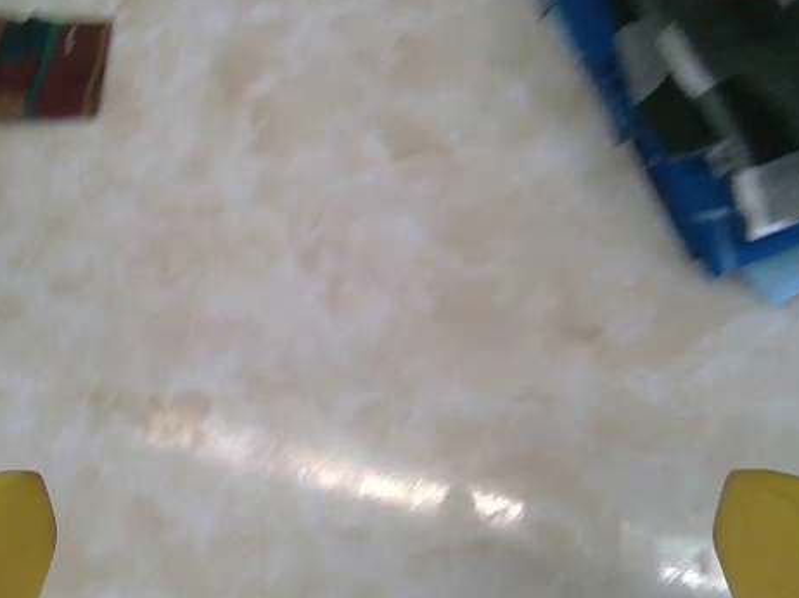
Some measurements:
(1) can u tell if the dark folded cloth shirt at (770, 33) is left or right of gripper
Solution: To line up with the dark folded cloth shirt at (770, 33), the gripper must shift right.
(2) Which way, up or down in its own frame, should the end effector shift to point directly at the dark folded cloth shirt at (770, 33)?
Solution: For pointing at the dark folded cloth shirt at (770, 33), the required vertical shift in the end effector's frame is up.
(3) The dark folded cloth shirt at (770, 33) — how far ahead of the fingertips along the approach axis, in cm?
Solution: The forward offset of the dark folded cloth shirt at (770, 33) from the gripper's fingertips along the gripper's pointing direction is 16.8 centimetres.
